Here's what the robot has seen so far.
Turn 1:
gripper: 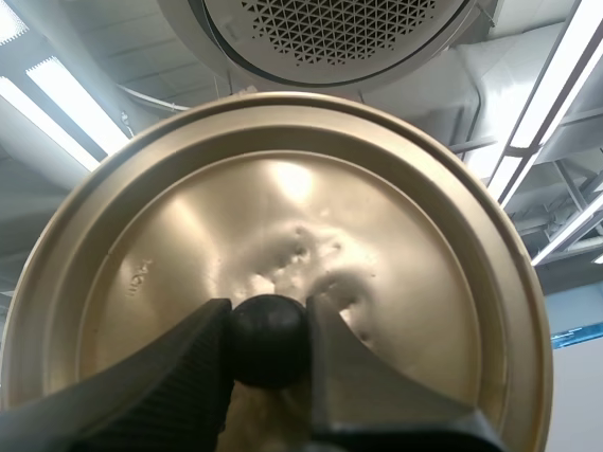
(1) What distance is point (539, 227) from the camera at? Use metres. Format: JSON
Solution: {"result_m": 4.90}
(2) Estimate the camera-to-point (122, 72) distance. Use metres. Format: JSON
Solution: {"result_m": 2.82}
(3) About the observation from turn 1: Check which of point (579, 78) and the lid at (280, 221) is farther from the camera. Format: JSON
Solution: {"result": "point (579, 78)"}
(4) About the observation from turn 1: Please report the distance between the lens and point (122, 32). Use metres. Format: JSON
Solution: {"result_m": 2.55}
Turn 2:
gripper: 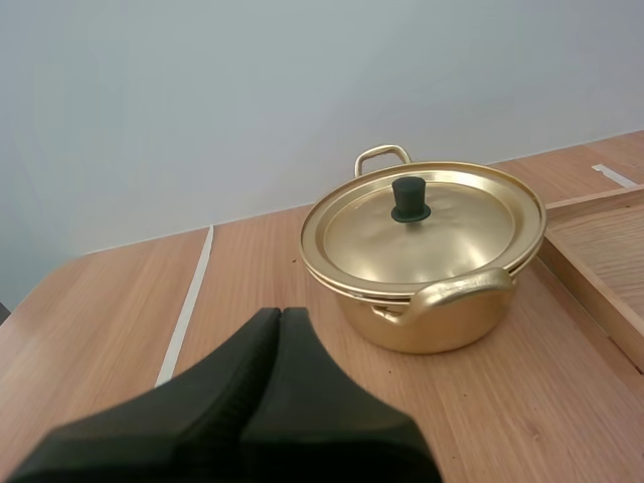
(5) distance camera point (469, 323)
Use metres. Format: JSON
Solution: {"result_m": 0.24}
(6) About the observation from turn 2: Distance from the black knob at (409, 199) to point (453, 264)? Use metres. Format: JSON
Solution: {"result_m": 0.06}
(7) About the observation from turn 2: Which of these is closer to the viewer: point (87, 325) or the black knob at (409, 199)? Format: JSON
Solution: {"result": "black knob at (409, 199)"}
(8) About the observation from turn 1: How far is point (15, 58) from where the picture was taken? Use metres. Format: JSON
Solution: {"result_m": 1.22}
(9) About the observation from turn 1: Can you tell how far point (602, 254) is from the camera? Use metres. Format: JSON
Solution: {"result_m": 5.53}
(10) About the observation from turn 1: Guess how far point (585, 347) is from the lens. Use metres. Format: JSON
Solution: {"result_m": 0.51}
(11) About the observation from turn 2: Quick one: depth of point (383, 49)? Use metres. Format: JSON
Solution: {"result_m": 0.41}
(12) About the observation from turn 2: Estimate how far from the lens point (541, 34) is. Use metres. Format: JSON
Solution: {"result_m": 0.42}
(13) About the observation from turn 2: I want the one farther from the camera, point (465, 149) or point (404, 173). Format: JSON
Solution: {"result": "point (465, 149)"}
